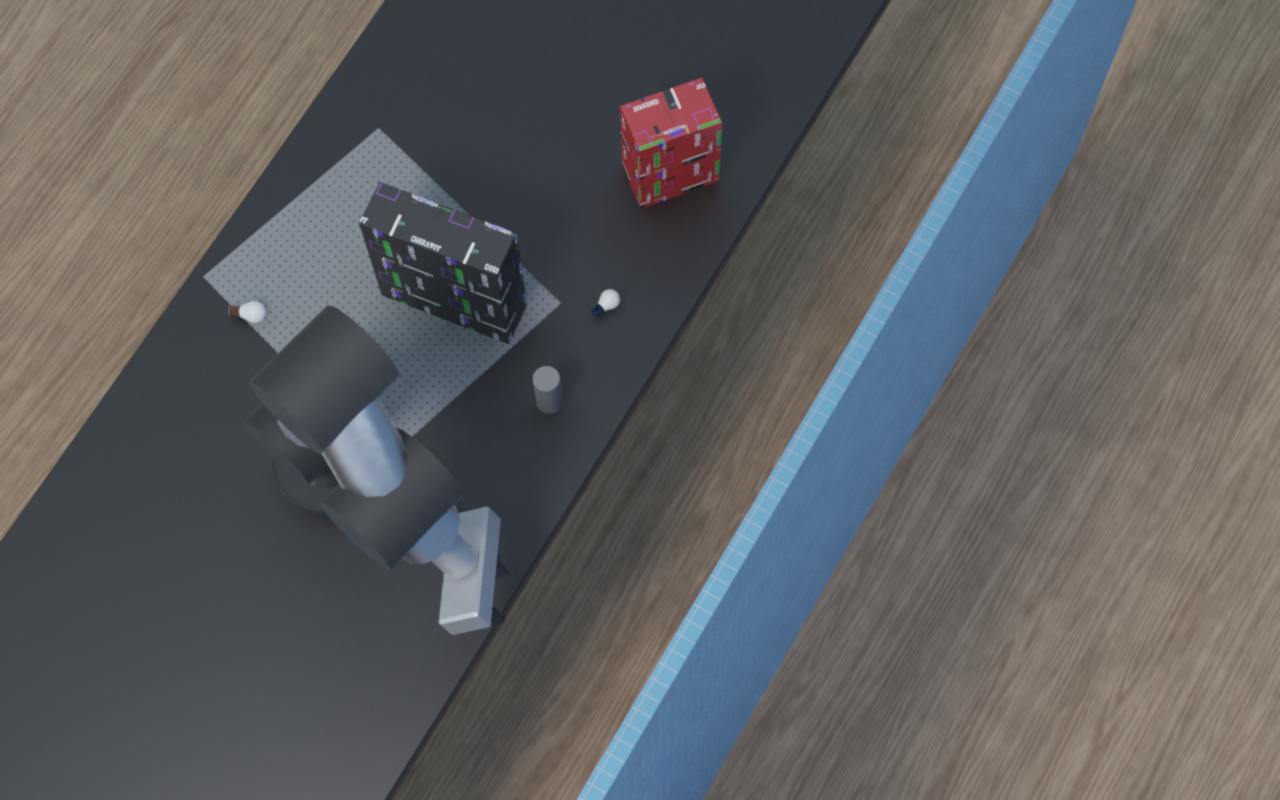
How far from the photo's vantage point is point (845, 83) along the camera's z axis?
3.458 metres

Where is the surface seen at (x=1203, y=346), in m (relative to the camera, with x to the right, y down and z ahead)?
(0.845, -0.080, 3.303)

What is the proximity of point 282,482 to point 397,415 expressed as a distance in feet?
0.528

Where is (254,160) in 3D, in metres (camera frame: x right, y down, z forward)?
(-0.599, -0.372, 3.423)

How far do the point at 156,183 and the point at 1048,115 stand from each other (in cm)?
146.7

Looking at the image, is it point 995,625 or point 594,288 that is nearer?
point 594,288

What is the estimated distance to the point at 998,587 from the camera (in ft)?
10.437

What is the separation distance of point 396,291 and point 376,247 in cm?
12.3

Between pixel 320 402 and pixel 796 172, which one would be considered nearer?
pixel 320 402

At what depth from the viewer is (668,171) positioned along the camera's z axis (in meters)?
2.631

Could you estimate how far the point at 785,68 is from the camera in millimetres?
2763

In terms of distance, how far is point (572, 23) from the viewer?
2788 millimetres

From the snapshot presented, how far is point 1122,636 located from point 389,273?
4.071 feet

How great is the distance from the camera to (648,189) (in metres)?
2.656

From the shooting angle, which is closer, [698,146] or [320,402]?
[320,402]

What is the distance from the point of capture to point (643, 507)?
10.588 feet

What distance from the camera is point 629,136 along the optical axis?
8.473 feet
